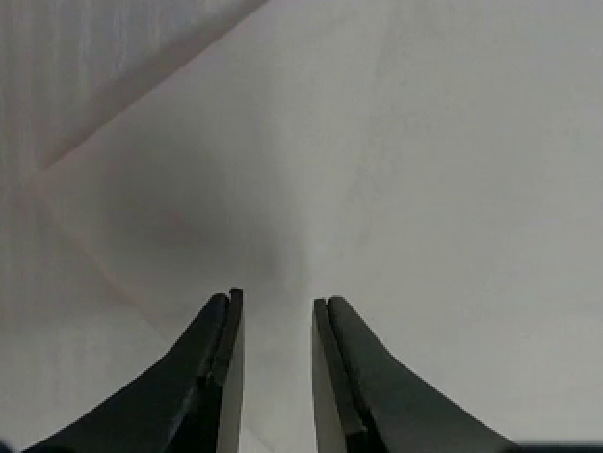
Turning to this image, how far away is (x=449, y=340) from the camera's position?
0.623 feet

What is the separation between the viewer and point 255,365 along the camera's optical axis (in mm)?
172

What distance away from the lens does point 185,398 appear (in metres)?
0.095

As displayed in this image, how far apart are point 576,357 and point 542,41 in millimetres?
90

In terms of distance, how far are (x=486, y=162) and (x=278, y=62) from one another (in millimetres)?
56

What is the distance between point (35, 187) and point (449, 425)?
0.296 feet

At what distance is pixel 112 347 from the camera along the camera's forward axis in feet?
0.517

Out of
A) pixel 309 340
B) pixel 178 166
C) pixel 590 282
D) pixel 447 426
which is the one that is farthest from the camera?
pixel 590 282

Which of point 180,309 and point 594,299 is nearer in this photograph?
point 180,309

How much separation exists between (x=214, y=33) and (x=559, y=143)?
87 mm

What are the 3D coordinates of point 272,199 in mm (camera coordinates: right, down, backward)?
(-6, -6, -158)

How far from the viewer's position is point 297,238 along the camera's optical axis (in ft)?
0.536

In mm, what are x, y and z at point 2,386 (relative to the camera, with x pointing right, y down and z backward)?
(-61, 33, -152)

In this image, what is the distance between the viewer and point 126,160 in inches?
5.68

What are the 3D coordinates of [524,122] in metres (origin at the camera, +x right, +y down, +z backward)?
(0.051, -0.024, -0.173)

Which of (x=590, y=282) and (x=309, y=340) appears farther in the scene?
(x=590, y=282)

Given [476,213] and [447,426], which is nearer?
[447,426]

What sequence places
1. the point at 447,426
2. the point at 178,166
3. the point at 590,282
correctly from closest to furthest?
the point at 447,426
the point at 178,166
the point at 590,282

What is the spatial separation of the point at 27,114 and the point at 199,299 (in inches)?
2.04

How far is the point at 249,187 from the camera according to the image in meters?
0.155

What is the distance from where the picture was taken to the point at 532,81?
0.170 m

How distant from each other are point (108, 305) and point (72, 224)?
0.019 meters

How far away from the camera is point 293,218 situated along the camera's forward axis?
0.161 metres
